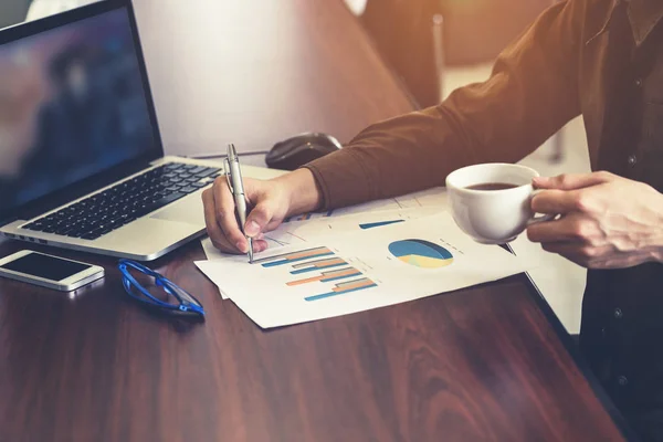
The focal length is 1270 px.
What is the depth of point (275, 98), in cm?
189.9
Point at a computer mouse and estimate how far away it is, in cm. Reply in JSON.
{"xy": [301, 150], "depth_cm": 160.4}
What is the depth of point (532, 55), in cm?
154.0
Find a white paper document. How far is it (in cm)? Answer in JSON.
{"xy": [358, 270], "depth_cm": 131.0}
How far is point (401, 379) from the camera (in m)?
1.129
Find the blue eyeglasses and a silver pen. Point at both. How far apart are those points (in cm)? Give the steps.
Blue eyeglasses: pixel (159, 282), depth ≈ 128.6 cm
Silver pen: pixel (238, 190), depth ≈ 135.8 cm
Gap across the image ≈ 12.0 cm
Depth gap = 135.8 - 128.6 = 7.2 cm
Total distance = √(gap across the image² + depth gap²) = √(12.0² + 7.2²) = 14.0 cm
